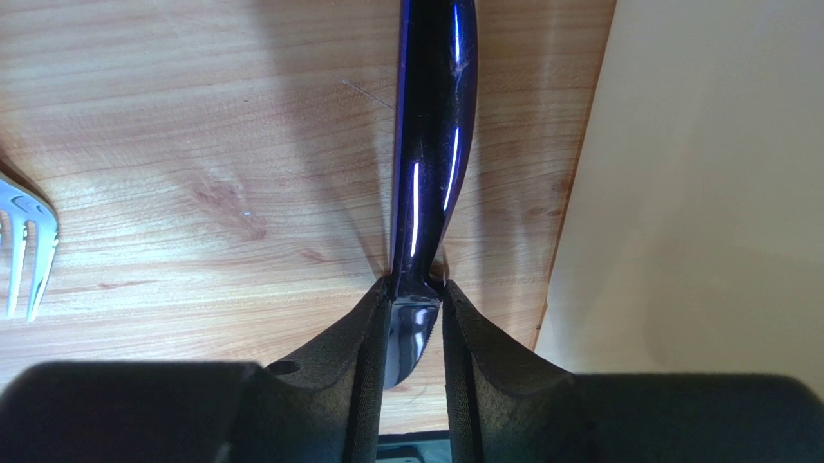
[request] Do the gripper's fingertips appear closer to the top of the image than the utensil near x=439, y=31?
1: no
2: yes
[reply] 1
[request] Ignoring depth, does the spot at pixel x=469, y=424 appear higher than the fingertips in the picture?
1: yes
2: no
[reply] 2
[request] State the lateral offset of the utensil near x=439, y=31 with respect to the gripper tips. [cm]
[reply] Right by 0.5 centimeters
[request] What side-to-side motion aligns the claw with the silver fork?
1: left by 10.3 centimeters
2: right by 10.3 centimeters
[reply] 1
